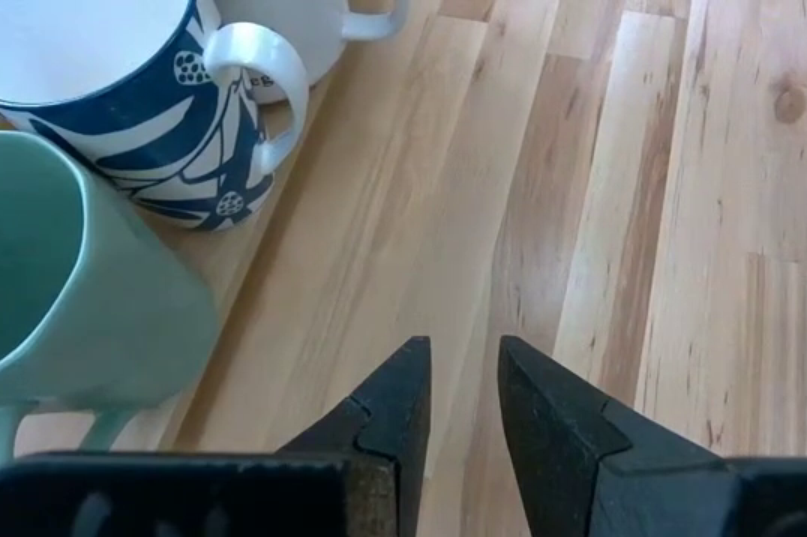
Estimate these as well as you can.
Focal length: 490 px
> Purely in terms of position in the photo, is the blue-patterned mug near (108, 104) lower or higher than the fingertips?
higher
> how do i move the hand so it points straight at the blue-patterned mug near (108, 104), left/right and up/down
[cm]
left by 11.0 and up by 5.4
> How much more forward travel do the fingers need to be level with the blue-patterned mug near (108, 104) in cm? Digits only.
6.3
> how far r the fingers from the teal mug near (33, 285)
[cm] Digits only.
19.6
